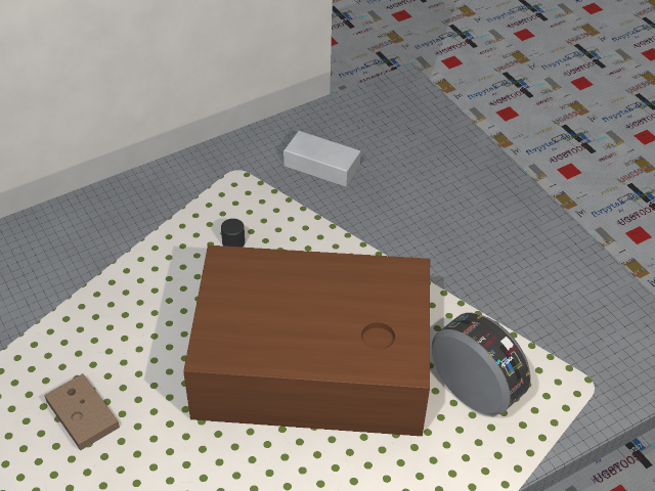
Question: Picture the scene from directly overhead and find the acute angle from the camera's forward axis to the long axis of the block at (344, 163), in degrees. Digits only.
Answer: 66

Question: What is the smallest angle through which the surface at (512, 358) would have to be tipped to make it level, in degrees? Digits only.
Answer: 40

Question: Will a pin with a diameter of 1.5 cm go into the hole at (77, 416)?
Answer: No.

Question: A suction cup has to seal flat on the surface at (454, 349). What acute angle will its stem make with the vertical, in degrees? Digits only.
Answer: 90

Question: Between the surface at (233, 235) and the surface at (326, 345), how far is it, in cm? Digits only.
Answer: 19.4

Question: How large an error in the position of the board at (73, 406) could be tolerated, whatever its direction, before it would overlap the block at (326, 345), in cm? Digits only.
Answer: 6.0

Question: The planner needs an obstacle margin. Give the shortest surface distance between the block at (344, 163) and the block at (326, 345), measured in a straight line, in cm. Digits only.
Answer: 15.5

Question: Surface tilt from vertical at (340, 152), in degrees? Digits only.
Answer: 90

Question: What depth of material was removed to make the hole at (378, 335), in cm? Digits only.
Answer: 0.7

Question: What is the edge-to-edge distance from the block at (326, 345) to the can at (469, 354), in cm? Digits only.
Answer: 0.4

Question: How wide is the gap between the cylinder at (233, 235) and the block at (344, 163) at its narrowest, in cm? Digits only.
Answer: 10.8

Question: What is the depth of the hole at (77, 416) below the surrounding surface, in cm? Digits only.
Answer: 0.3

